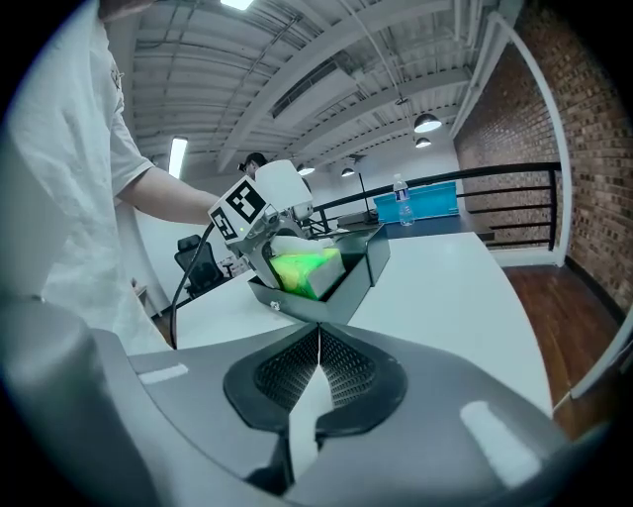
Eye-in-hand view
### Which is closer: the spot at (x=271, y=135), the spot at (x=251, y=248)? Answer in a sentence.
The spot at (x=251, y=248) is nearer the lens.

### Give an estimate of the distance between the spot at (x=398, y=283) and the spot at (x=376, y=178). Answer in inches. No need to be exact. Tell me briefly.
Somewhere around 223 in.

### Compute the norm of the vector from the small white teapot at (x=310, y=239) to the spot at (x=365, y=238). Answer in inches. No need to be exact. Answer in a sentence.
This image doesn't seem to have a small white teapot in it.

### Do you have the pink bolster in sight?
no

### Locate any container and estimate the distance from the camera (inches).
(x=355, y=273), 8 in

